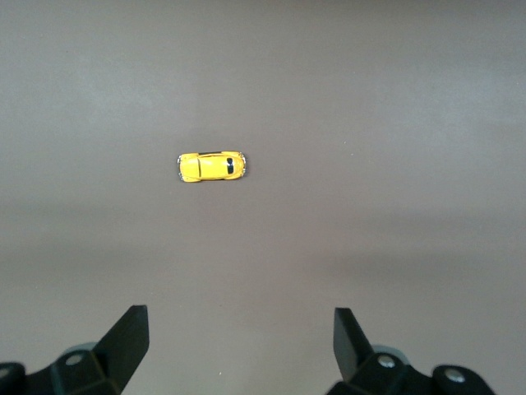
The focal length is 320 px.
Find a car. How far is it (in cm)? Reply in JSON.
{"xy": [212, 165], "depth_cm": 50.9}
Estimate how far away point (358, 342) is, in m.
0.12
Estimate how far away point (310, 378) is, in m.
0.61
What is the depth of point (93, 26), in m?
0.51
